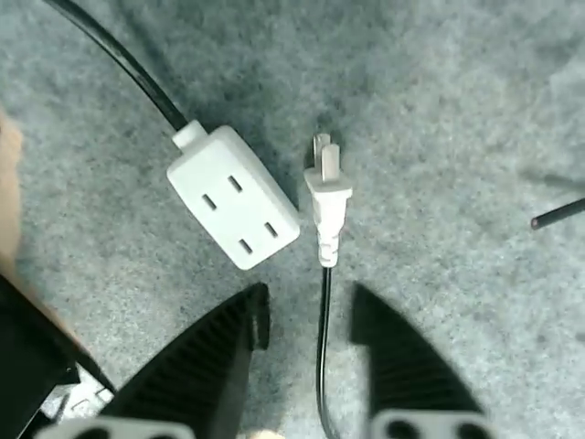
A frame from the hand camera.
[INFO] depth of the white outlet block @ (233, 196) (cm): 15
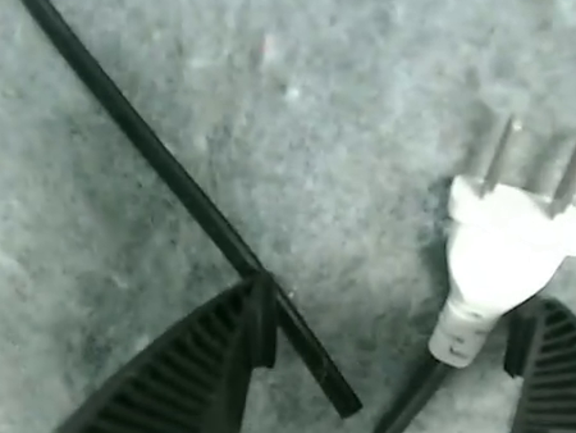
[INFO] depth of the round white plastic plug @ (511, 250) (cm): 10
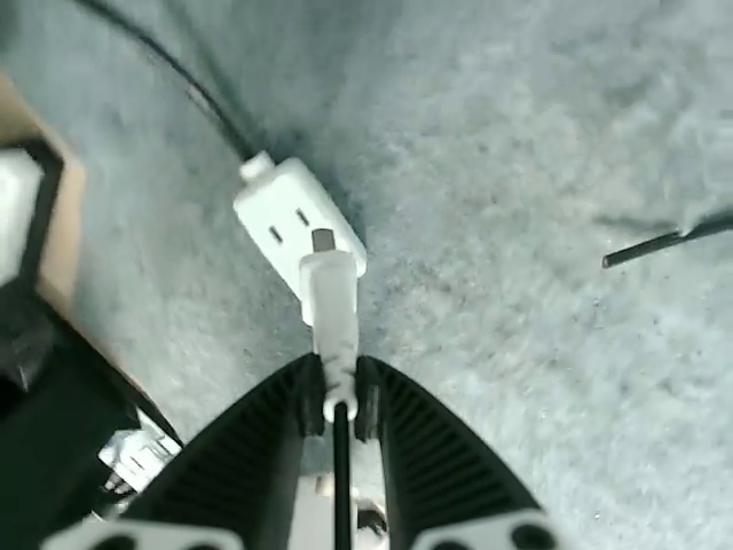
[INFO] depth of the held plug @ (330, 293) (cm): 13
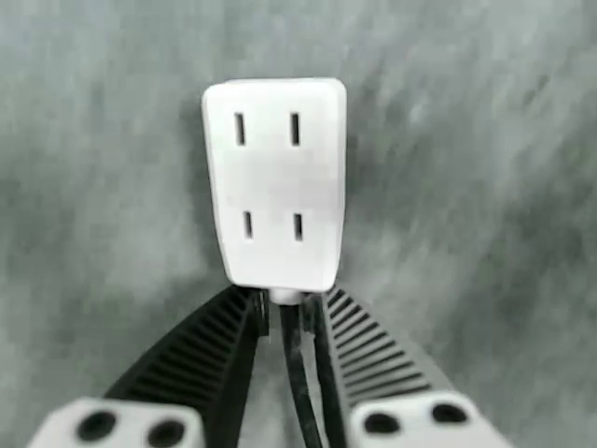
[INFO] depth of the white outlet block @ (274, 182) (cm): 10
